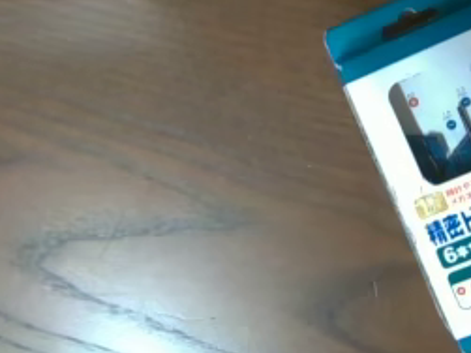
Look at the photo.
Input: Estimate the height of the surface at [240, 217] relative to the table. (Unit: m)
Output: About 0.000 m
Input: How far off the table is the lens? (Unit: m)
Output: About 0.277 m
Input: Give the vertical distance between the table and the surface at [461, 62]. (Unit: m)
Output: About 0.022 m
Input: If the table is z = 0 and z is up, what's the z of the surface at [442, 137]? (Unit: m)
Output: About 0.021 m
